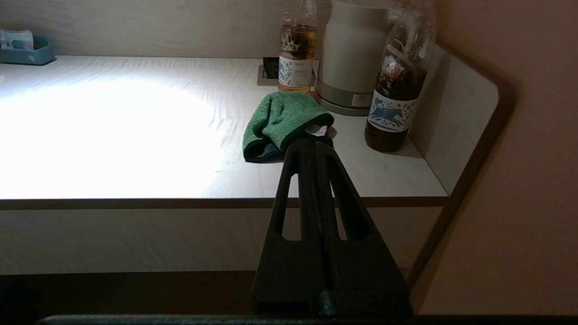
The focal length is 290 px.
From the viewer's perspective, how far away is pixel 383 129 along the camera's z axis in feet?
1.43

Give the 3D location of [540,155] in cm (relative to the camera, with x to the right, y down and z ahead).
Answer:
(24.6, -0.8, 28.4)

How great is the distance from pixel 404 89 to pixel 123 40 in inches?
27.36

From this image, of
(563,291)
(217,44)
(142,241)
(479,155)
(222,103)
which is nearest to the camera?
(563,291)

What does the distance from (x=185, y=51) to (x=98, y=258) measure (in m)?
0.54

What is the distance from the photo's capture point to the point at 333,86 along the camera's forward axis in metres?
0.53

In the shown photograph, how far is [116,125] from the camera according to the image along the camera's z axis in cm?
49.6

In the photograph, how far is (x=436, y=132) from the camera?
16.34 inches

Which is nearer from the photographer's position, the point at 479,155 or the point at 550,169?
the point at 550,169

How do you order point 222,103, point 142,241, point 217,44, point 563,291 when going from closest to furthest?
point 563,291 → point 142,241 → point 222,103 → point 217,44

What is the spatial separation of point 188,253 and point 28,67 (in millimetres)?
622

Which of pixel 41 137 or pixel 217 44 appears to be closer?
pixel 41 137

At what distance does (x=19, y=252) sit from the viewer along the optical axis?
1.364 ft

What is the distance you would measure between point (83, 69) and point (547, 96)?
0.85 metres

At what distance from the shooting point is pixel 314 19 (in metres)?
0.50

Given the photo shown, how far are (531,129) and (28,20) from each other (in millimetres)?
1001

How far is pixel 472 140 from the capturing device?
0.35 m

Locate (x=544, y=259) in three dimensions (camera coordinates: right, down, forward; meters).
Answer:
(0.250, 0.094, 0.284)

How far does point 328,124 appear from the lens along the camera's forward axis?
0.48m

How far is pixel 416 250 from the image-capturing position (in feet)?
1.52

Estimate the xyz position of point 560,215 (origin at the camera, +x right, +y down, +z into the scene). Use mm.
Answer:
(250, 48, 267)

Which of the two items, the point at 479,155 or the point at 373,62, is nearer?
the point at 479,155

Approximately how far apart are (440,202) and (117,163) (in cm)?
46.0
